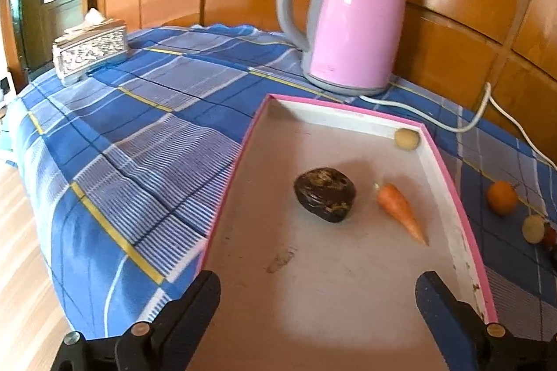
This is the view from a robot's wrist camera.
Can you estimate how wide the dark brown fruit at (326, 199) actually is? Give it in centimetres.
To grasp the dark brown fruit at (326, 199), the gripper must open about 5 centimetres.
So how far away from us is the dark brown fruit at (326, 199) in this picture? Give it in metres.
Measured from the camera, the dark brown fruit at (326, 199) is 0.20 metres away.
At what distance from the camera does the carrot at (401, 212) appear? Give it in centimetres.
The range from the camera to the carrot at (401, 212) is 21 centimetres.
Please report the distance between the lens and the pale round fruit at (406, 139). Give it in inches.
Relative to the camera, the pale round fruit at (406, 139) sits at a depth of 12 inches.
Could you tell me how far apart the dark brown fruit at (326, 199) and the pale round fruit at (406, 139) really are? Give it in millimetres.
The direct distance between the dark brown fruit at (326, 199) and the pale round fruit at (406, 139) works out to 151 millimetres.
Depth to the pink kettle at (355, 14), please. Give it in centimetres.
Along the camera's viewing axis, the pink kettle at (355, 14) is 30 centimetres out.
